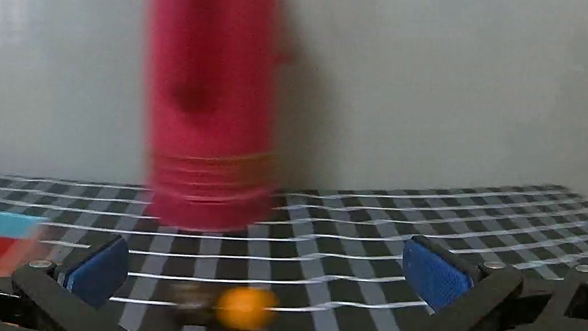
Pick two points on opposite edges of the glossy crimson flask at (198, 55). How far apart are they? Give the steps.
Real size ≈ 12.8 cm
Edges: (148, 54), (276, 59)
Size in pixels = √((276 - 148)² + (59 - 54)²) = 128 px
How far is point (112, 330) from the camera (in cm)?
6.4
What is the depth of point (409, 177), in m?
0.570
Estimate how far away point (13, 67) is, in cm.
51.8
